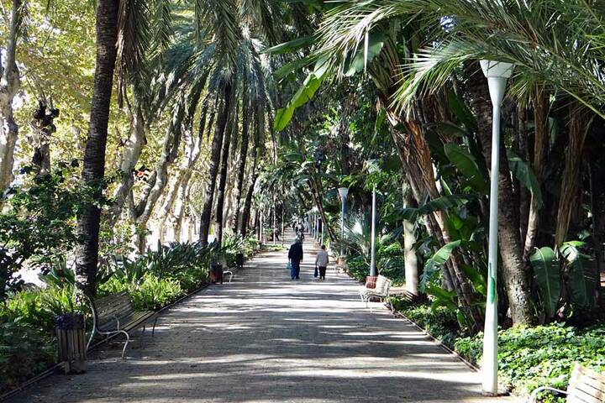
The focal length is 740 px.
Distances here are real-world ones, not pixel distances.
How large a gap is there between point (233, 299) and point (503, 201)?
1035 centimetres

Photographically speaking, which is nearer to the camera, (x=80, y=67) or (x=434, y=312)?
(x=434, y=312)

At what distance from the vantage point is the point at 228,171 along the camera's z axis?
54344mm

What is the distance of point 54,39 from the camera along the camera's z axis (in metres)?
22.0

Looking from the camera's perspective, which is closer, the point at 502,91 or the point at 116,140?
the point at 502,91

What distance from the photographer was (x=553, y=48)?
7691 millimetres

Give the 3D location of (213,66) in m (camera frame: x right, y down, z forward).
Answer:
(-2.94, -4.43, 24.44)

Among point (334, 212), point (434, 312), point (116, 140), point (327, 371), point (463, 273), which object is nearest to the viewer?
point (327, 371)

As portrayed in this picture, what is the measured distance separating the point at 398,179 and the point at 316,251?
121ft

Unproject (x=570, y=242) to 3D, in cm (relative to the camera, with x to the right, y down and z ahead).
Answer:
(399, 61, 1107)

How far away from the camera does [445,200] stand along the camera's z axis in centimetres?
1106

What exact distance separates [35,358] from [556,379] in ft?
19.3

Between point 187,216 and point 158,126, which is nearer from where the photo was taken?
point 158,126

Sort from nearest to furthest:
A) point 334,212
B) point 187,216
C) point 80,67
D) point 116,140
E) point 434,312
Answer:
point 434,312
point 80,67
point 116,140
point 334,212
point 187,216

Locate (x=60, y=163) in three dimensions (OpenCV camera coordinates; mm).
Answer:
(-3536, -560, 10883)

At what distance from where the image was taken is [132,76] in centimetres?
1451

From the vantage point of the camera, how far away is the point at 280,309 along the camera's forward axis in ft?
55.7

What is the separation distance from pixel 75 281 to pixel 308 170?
23203 mm

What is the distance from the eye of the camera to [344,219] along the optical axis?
105 ft

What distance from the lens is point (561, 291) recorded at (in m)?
11.7

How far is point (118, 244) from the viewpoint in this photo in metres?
18.7

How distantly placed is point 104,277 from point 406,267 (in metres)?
8.22

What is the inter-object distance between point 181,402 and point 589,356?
4668 millimetres
